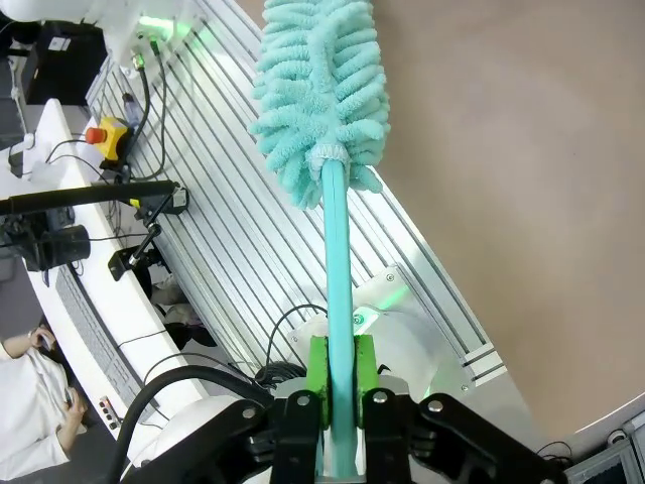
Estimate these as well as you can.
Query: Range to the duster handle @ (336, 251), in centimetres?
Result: 14 cm.
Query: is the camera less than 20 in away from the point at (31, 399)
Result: No.
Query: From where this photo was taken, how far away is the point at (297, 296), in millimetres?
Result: 609 mm.
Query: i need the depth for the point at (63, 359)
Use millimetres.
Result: 1019 mm.
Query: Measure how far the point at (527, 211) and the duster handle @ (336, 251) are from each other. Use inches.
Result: 11 in.
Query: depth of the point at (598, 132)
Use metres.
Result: 0.27 m.
